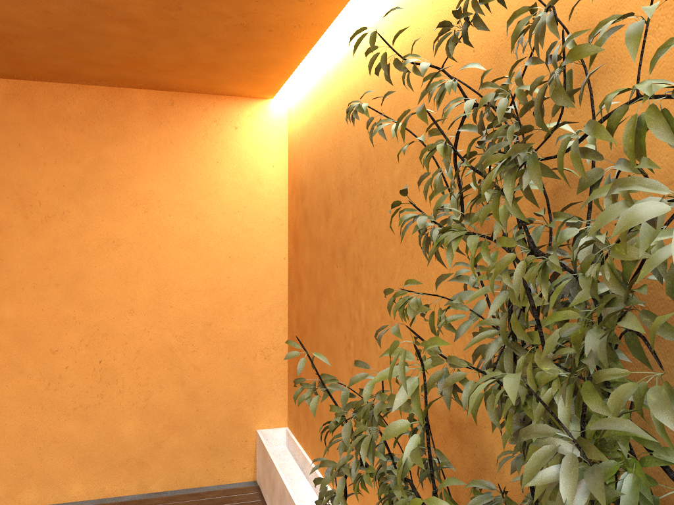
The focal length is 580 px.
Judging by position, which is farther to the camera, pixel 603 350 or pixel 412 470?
pixel 412 470

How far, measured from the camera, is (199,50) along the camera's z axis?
345 cm

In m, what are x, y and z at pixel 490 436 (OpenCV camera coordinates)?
(0.47, 0.57, 1.81)

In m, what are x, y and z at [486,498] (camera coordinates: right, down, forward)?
(0.35, 0.57, 1.36)

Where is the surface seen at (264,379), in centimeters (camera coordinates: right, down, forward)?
(-57, 100, 459)

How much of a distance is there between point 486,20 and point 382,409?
1.23m

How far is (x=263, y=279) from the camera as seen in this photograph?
458 cm

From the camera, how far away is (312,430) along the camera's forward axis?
154 inches

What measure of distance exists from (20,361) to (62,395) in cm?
37

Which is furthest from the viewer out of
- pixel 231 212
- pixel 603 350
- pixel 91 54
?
pixel 231 212

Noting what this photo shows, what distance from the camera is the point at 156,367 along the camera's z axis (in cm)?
436

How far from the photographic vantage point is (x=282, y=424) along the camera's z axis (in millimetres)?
4642

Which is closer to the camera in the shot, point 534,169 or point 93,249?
point 534,169

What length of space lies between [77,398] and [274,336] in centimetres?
148

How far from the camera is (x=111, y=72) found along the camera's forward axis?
12.7 feet

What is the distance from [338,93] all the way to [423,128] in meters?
1.19

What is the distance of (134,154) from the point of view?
4291mm

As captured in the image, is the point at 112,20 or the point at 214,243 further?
the point at 214,243

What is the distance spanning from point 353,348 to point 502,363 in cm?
183

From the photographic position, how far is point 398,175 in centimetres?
250

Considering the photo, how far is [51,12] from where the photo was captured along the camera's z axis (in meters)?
2.88

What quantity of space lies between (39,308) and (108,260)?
22.3 inches

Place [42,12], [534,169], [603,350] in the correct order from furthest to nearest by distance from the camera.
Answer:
[42,12], [534,169], [603,350]
